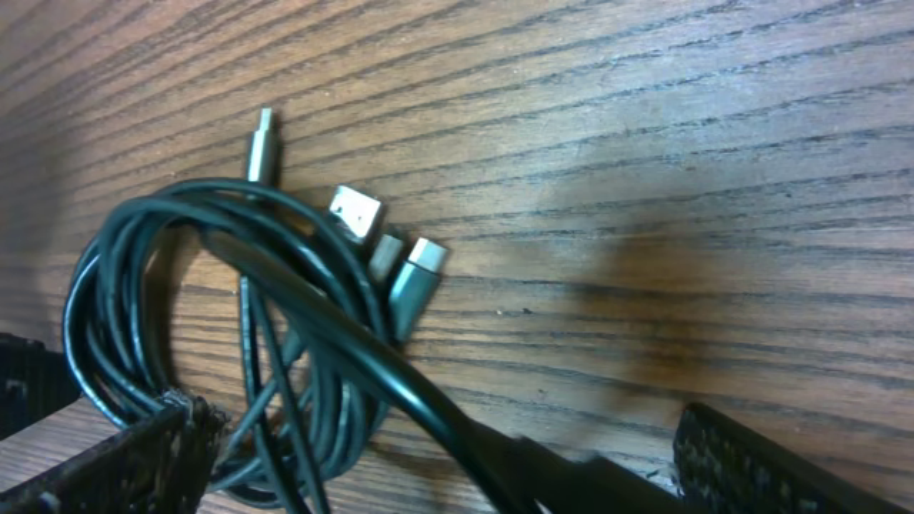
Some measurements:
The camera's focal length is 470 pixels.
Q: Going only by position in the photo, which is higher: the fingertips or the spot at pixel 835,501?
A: the fingertips
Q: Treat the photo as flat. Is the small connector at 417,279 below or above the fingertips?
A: above
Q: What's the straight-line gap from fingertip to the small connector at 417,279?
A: approx. 4.1 cm
